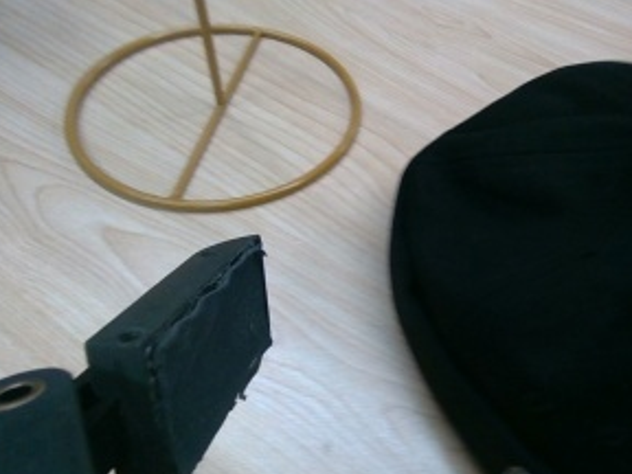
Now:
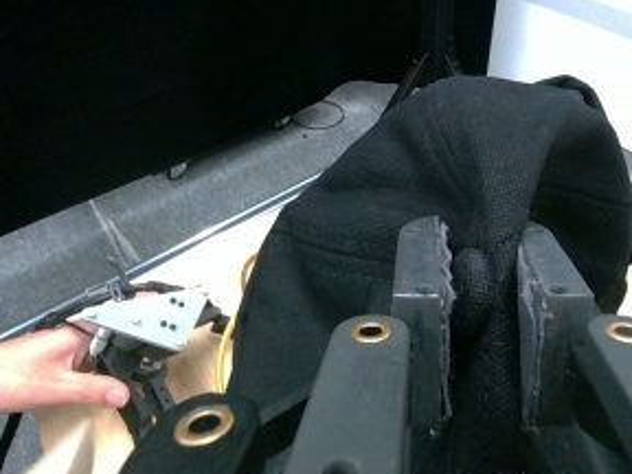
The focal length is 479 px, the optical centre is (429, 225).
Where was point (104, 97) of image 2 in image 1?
out of view
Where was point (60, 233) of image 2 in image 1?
out of view
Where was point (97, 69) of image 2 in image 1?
out of view
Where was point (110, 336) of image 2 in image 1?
out of view
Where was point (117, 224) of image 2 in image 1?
out of view
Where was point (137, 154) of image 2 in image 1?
out of view
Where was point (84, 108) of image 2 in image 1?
out of view
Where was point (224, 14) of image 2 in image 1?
out of view
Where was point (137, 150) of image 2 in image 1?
out of view
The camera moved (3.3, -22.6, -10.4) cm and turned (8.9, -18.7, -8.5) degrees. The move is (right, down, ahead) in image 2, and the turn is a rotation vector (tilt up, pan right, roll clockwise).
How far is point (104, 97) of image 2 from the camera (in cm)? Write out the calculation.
Same point in image 1: out of view, so can't triangulate
Estimated depth ≈ 125.5 cm
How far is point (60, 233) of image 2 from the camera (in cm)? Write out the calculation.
Same point in image 1: out of view, so can't triangulate
Estimated depth ≈ 141.9 cm
